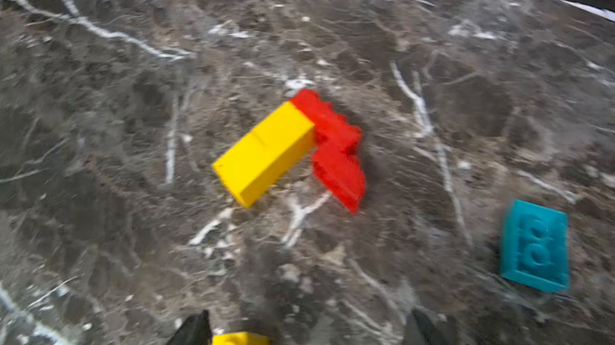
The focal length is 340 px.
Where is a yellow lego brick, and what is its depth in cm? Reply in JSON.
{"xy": [276, 145], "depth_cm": 26.4}
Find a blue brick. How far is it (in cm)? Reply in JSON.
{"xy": [534, 228], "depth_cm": 23.4}
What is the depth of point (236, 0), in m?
0.39
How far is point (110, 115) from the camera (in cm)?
32.6
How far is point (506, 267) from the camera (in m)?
0.23
